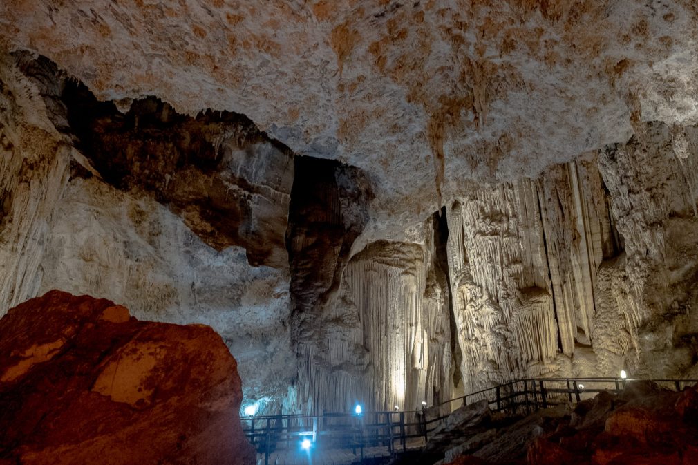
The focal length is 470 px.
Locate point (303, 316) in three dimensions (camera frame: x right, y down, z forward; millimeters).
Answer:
(-1136, 2116, 11805)

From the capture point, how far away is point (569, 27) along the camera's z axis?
611 centimetres

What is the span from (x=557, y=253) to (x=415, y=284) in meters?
4.49

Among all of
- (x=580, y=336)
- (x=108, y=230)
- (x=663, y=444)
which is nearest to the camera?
(x=663, y=444)

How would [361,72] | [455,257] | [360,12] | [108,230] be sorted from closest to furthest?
[360,12] < [361,72] < [108,230] < [455,257]

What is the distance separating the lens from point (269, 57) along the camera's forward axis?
6359 mm

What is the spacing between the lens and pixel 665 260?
9297 millimetres

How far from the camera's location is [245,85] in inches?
275

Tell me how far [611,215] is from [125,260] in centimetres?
1051

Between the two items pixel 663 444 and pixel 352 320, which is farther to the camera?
pixel 352 320

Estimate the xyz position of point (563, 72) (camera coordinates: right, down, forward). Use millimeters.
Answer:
(3273, -2435, 7176)

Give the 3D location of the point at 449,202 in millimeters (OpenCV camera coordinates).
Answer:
(2663, -787, 12461)

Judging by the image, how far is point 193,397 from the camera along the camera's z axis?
3830 millimetres

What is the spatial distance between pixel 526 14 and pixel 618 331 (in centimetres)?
711

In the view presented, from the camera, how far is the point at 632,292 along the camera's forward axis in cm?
969

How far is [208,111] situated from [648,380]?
8.21 meters

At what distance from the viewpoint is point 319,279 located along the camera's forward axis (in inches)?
456

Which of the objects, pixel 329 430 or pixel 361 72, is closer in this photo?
pixel 361 72

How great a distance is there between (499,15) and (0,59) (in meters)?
6.47

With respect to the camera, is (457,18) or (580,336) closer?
(457,18)

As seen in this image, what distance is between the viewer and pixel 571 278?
36.3ft

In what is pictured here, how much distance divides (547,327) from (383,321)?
15.5 ft

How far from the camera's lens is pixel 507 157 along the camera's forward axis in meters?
10.2
